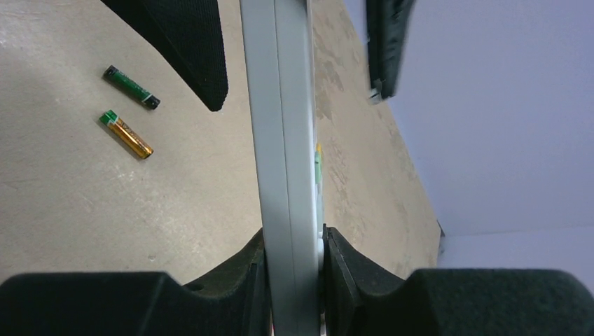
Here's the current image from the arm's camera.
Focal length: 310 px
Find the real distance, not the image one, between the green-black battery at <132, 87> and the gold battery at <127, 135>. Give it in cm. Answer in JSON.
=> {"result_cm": 4.0}
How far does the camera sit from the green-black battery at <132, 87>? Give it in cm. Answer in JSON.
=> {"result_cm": 23.8}
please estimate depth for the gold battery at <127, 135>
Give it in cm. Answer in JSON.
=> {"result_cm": 22.8}
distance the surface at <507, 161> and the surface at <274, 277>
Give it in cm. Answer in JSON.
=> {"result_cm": 76.5}
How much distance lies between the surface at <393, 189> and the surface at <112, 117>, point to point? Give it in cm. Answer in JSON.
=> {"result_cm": 53.0}
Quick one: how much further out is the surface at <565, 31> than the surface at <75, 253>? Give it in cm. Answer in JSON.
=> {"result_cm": 33.6}
